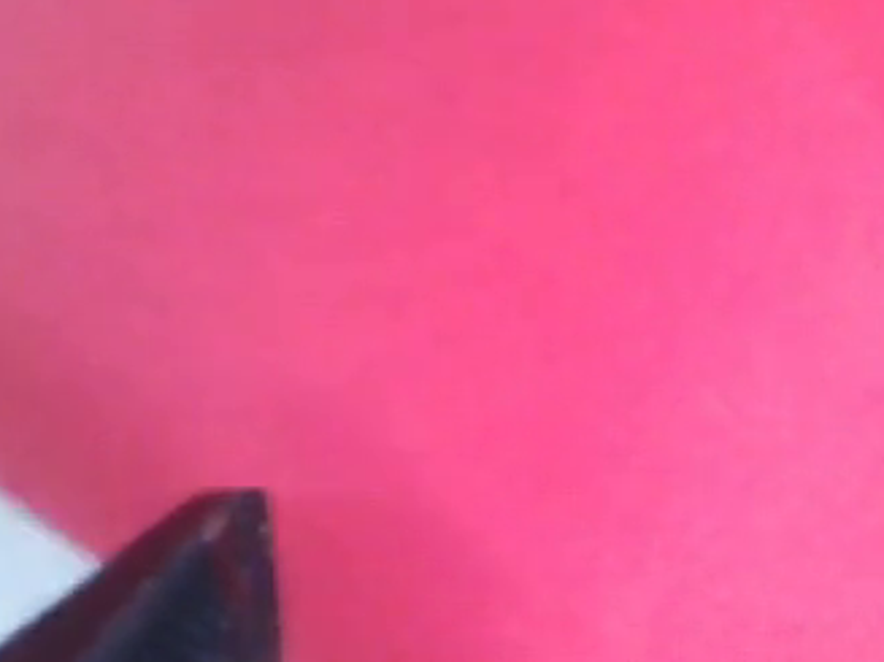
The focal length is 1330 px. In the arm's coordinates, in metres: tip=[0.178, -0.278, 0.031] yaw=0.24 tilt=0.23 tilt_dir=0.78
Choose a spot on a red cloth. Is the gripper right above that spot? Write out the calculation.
Red cloth: at (674, 131)
Spot straight below the gripper: (593, 434)
Error right in the picture ≈ 0.010 m
Error up in the picture ≈ 0.034 m
Picture right, in the arm's axes = (cos(yaw), sin(yaw)) = (cos(0.24), sin(0.24)) = (0.971, 0.238)
Picture up, in the arm's axes = (-sin(yaw), cos(yaw)) = (-0.238, 0.971)
Move = error right * picture right + error up * picture up = 0.010 * (0.971, 0.238) + 0.034 * (-0.238, 0.971) = (0.002, 0.035) m
Target = tip + move = (0.178, -0.278) + (0.002, 0.035) = (0.180, -0.243) m
Distance to move = sqrt(0.002^2 + 0.035^2) = 0.035 m
Lined up (within 0.02 m)? 0.035 >= 0.02, so no
